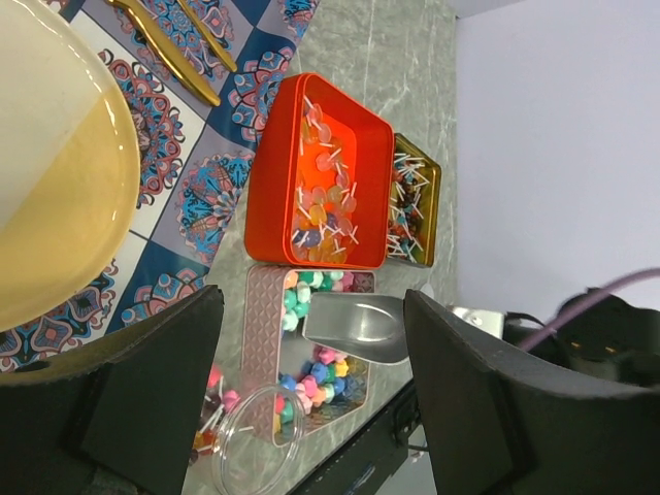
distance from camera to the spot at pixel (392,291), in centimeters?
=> 65.9
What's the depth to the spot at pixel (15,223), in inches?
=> 9.4
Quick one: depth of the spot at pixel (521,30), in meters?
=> 0.806
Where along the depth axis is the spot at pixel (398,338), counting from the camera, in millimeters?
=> 481
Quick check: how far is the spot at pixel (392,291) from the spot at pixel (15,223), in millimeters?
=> 518
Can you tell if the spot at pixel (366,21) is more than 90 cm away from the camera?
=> no
